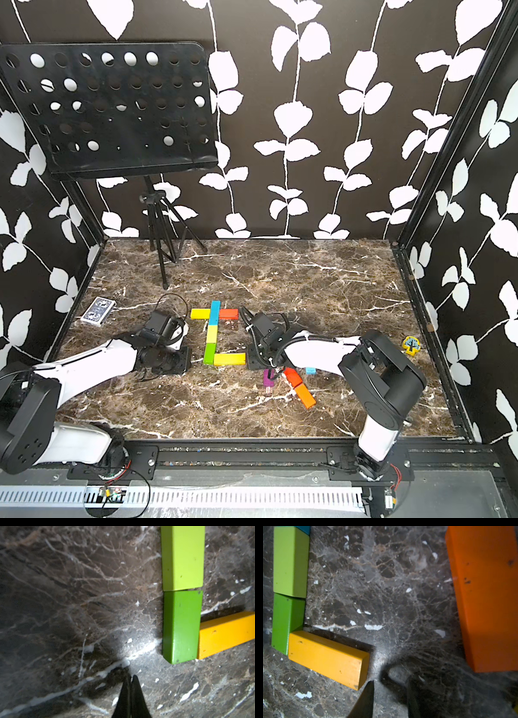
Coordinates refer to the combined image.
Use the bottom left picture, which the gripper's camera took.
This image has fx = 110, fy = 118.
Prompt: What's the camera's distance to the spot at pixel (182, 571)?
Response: About 8.1 centimeters.

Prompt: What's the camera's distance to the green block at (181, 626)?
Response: About 9.1 centimeters.

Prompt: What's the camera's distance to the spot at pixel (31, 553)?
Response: About 6.5 centimeters.

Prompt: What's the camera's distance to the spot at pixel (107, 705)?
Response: About 10.2 centimeters.

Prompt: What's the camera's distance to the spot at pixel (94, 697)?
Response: About 9.7 centimeters.

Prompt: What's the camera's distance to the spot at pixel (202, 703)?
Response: About 14.5 centimeters.

